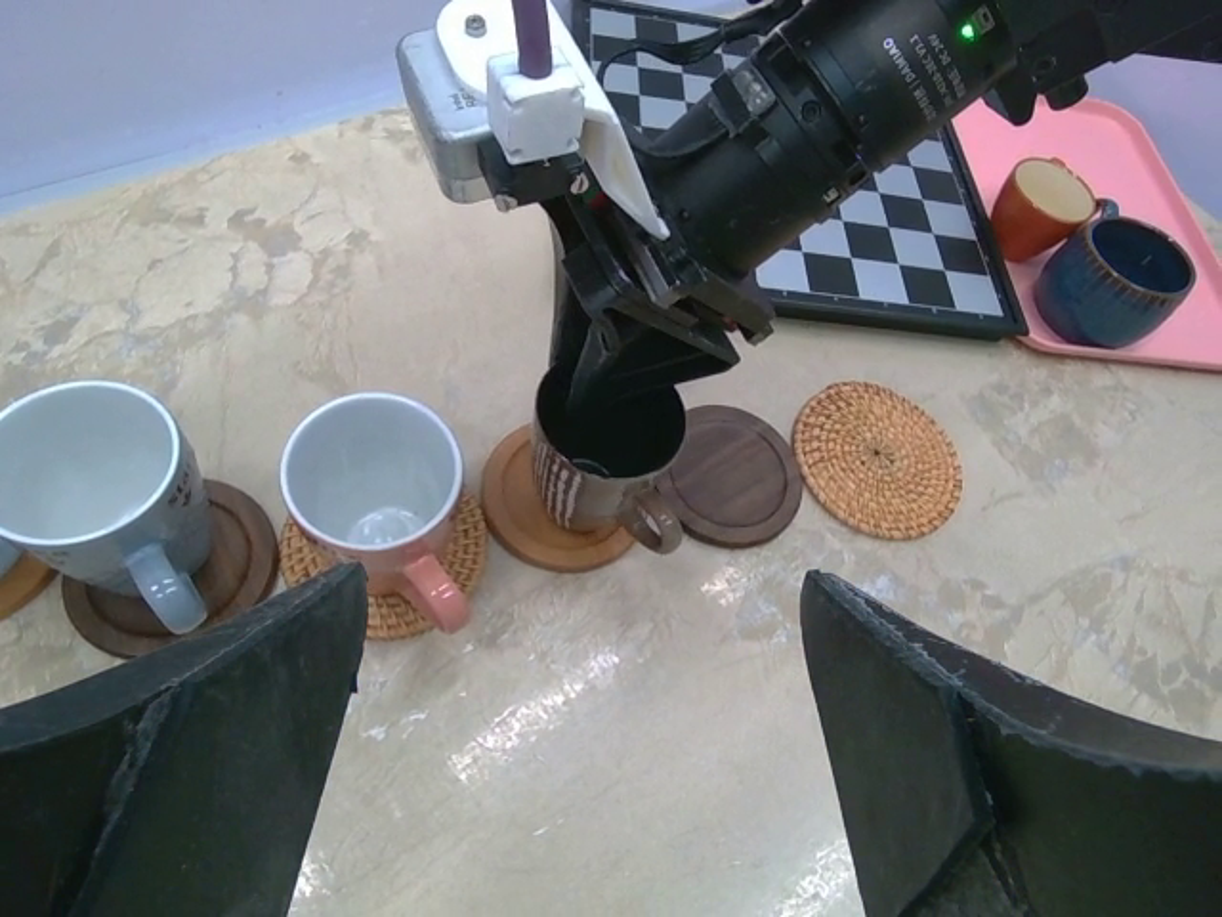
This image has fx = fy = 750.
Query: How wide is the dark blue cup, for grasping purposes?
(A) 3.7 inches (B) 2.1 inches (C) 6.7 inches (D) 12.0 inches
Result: A
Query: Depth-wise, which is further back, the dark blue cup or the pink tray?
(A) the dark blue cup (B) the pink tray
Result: B
